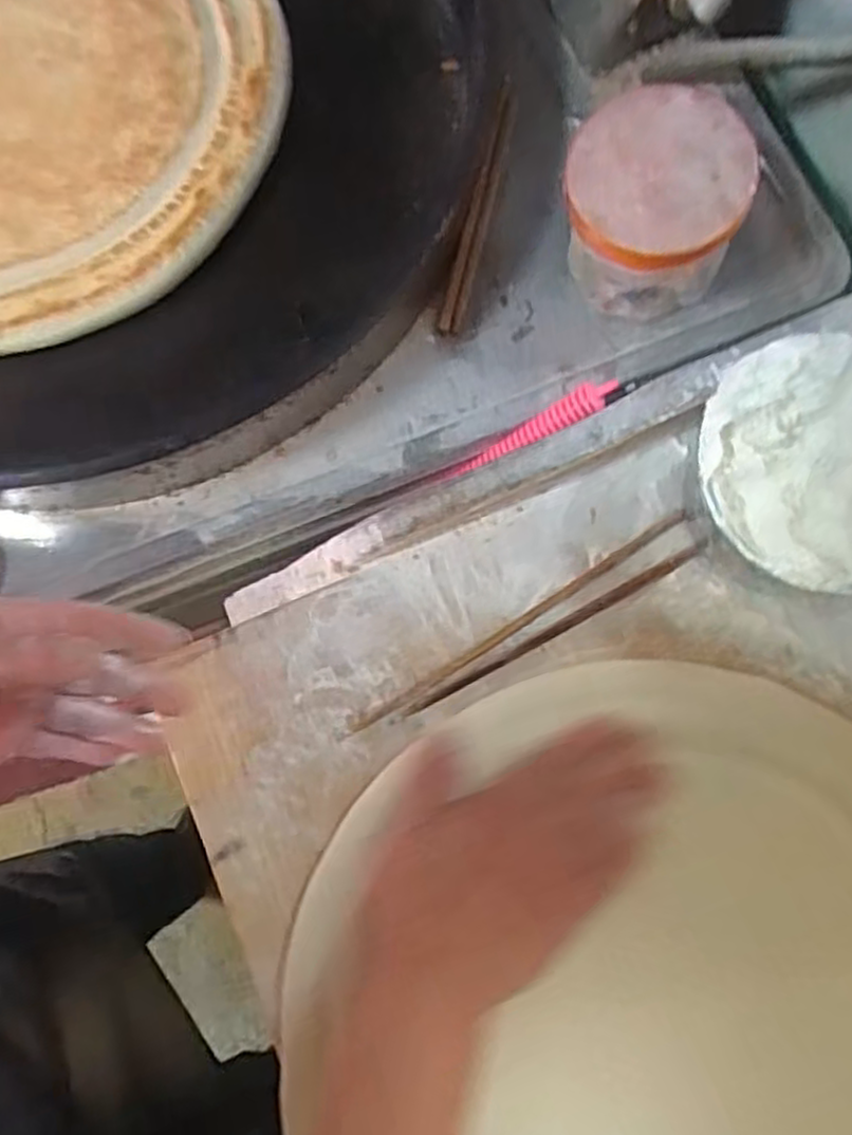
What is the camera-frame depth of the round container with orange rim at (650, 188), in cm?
45.0
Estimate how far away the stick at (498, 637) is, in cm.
45.6
